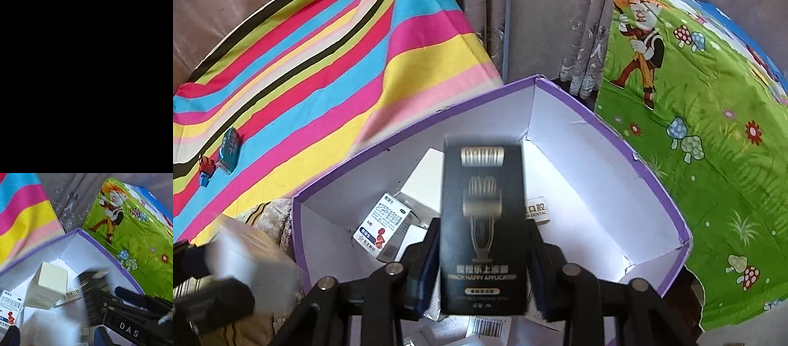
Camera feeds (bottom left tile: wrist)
Along the viewing direction, how far away is the medicine pack at <7, 306>? Roughly is fine.
243 mm

Let me check the distance from the medicine pack at <7, 306> to the black box at <94, 293>. Roughly is fine.
152 mm

Estimate the distance between the camera and the cream cube at <50, 280>. Roughly is fine.
259 mm

Nearer to camera: the black box at <94, 293>, or the spot at <49, 209>?
The black box at <94, 293>

